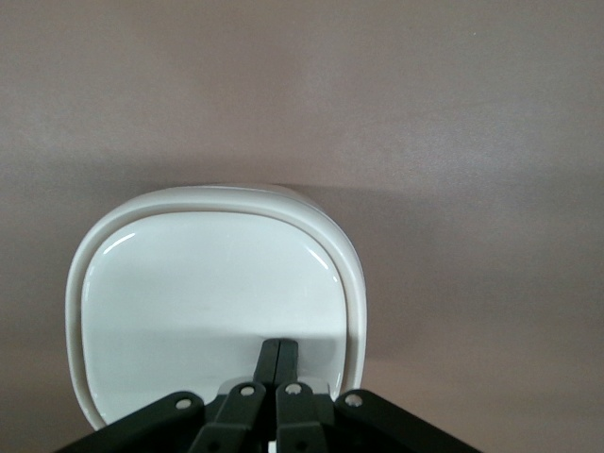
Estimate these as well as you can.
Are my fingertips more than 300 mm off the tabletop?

no

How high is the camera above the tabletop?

It's 281 mm up.

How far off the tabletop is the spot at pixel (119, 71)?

It's 0 mm up.

